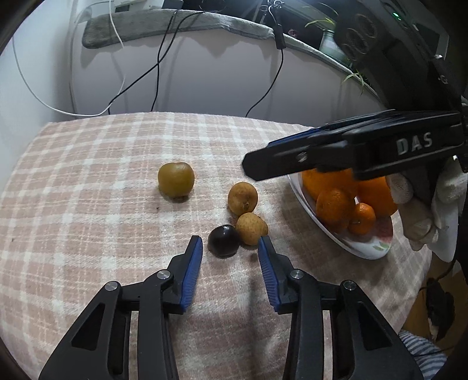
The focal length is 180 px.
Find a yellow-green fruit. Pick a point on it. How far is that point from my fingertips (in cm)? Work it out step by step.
Where the fingertips would meet: at (230, 241), depth ≈ 13.1 cm
Yellow-green fruit: at (176, 179), depth ≈ 14.4 cm
Ahead = object depth - fingertip depth = 14.4 - 13.1 = 1.3 cm
Right of the fingertips ≈ -4.4 cm
Down from the fingertips ≈ -4.7 cm
Straight-line distance = √(ahead² + right² + down²) = √(1.3² + (-4.4)² + (-4.7)²) = 6.6 cm
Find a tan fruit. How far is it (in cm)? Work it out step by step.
Position in the image: (250, 224)
Edge pixels: (240, 239), (260, 218)
Size in the image = √((260 - 240)² + (239 - 218)²) = 29 px
Real size ≈ 2.3 cm
Distance = focal length · real size / size in the image = 180 · 2.3 / 29 = 14.3 cm
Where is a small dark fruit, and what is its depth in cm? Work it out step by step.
Position in the image: (223, 240)
Edge pixels: (207, 247), (239, 236)
Size in the image = √((239 - 207)² + (247 - 236)²) = 34 px
Real size ≈ 2.5 cm
Distance = focal length · real size / size in the image = 180 · 2.5 / 34 = 13.2 cm
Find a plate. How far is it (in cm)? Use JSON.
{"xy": [366, 251], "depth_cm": 13.4}
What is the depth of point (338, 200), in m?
0.129
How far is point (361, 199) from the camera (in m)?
0.177
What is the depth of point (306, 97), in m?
0.453
